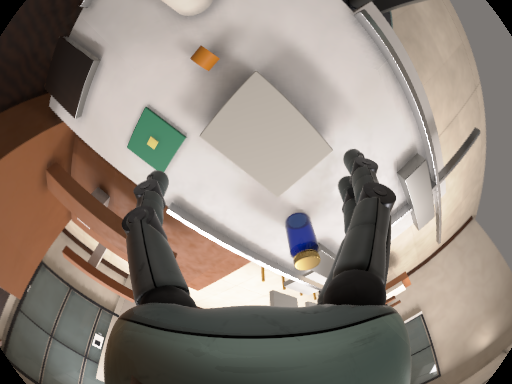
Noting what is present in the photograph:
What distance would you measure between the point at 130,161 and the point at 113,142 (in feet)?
0.197

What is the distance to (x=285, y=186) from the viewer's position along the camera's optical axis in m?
0.287

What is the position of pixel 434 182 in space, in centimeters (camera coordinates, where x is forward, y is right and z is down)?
(33.2, 50.5, -2.7)

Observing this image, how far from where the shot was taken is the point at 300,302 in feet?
9.391

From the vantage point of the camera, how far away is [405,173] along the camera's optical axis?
312 mm

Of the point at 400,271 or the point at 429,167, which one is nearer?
the point at 429,167

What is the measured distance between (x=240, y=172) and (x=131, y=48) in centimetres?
32.4

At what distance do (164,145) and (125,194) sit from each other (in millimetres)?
307

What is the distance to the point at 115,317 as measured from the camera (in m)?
1.738

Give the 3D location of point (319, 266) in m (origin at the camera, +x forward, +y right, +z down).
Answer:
(0.484, 0.189, 0.222)

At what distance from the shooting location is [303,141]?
24.4 cm

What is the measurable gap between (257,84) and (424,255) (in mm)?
4274

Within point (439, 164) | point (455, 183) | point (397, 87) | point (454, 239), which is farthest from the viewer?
point (454, 239)

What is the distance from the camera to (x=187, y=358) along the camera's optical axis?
0.067 feet

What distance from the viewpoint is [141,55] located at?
203 millimetres

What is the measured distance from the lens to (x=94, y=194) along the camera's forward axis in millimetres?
422

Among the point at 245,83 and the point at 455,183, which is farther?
the point at 455,183

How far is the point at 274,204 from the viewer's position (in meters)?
0.384

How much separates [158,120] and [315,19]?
31.7 centimetres

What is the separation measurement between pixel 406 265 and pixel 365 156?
148.49 inches

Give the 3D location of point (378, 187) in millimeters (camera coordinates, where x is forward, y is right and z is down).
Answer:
(71, 57, -2)

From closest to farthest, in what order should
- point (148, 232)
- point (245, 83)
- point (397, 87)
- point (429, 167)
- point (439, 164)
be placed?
1. point (148, 232)
2. point (245, 83)
3. point (397, 87)
4. point (429, 167)
5. point (439, 164)

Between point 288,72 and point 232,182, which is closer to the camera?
point 288,72
